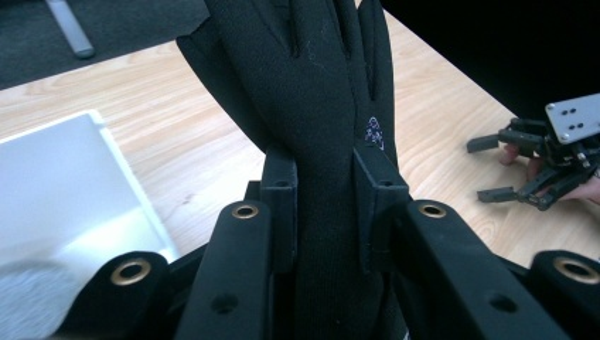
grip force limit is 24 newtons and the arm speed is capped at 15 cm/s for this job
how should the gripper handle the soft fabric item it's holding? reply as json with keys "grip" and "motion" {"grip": "gentle but firm enough that the fabric doesn't slip", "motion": "lift slowly and avoid snagging or stretching it"}
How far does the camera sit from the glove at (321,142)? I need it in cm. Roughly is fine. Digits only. 10
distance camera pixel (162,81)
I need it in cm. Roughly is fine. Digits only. 42
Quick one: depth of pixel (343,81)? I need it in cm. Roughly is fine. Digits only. 10
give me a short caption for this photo robot gripper holding a glove over a table
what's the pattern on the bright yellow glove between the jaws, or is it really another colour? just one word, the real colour black
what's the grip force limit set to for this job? 24 newtons
